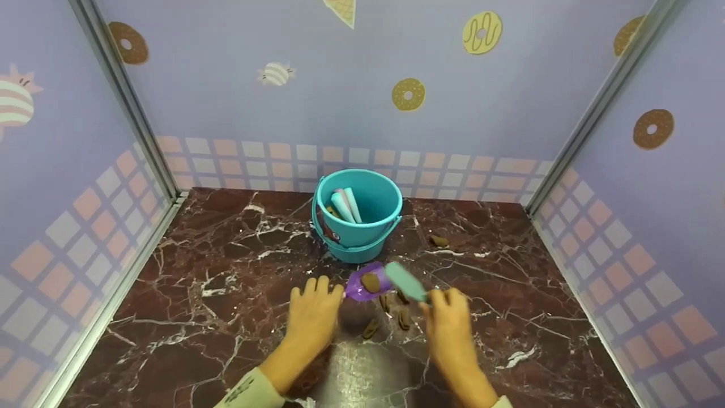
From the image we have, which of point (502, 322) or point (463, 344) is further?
point (502, 322)

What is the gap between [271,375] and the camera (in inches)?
17.15

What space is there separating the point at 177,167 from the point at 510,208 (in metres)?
1.089

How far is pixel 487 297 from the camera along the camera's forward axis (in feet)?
2.498

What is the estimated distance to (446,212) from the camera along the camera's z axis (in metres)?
0.972

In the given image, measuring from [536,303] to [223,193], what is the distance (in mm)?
952

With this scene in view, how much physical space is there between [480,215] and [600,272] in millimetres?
344

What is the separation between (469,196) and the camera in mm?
1022

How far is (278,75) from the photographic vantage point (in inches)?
28.93

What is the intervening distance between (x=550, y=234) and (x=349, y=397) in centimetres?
81.4

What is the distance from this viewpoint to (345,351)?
632 mm

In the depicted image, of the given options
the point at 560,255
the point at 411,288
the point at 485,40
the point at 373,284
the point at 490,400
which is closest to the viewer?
the point at 490,400

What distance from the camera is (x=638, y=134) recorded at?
0.702 metres

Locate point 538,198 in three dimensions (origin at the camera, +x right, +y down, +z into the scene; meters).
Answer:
(0.596, -0.040, 1.021)

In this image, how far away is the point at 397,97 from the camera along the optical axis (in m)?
0.781

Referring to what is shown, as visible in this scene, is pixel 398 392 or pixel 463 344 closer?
pixel 463 344

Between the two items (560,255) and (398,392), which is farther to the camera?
(560,255)

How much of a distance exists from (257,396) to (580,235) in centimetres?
90.3

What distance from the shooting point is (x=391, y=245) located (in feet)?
2.812

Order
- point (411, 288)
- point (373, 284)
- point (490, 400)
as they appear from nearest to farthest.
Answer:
point (490, 400) < point (411, 288) < point (373, 284)

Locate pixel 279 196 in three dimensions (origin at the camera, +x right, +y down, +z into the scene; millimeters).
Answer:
(-277, -42, 956)

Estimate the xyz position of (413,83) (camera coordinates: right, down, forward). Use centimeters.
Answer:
(12.3, -32.3, 76.1)

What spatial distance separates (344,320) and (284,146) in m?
0.513
